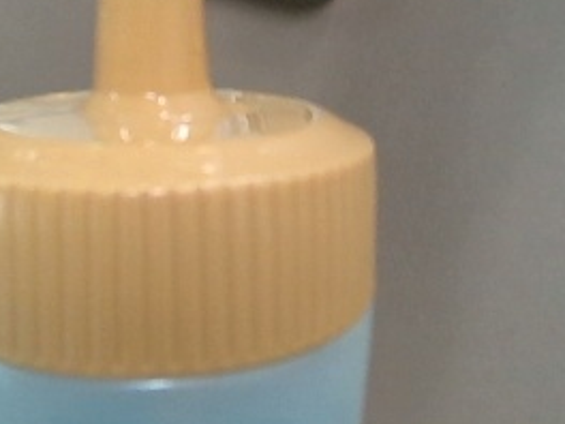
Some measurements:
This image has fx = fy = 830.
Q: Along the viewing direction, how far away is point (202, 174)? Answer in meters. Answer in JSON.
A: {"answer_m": 0.076}
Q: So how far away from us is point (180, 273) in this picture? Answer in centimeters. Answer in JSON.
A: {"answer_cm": 7.5}
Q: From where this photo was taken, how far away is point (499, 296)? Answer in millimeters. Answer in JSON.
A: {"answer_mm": 321}
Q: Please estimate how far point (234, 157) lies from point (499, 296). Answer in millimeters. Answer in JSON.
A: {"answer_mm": 258}
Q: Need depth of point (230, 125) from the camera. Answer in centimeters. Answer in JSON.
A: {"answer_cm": 8.9}
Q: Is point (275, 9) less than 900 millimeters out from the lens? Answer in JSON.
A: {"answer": true}
